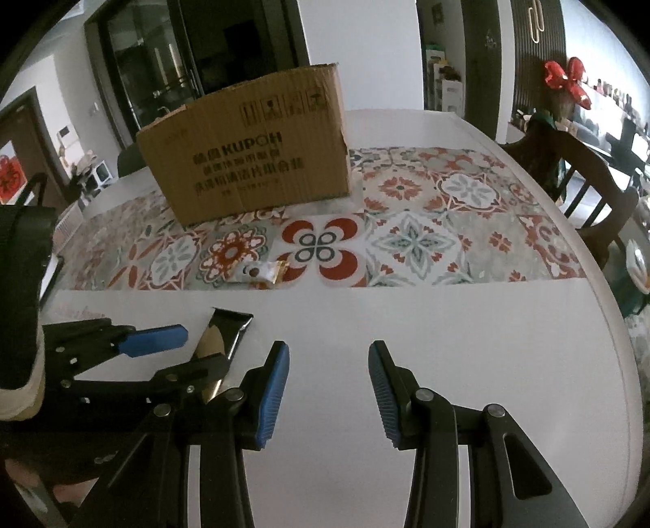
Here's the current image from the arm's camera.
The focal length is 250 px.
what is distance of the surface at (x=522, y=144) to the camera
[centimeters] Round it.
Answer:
41 cm.
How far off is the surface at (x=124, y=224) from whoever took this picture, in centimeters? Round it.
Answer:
38 cm.
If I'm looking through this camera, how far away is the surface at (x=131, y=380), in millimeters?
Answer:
164 mm.
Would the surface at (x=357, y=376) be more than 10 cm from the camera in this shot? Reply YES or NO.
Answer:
YES.
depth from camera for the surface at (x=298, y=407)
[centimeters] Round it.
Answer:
14 cm.
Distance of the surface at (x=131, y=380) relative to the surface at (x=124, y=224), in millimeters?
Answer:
382 mm.
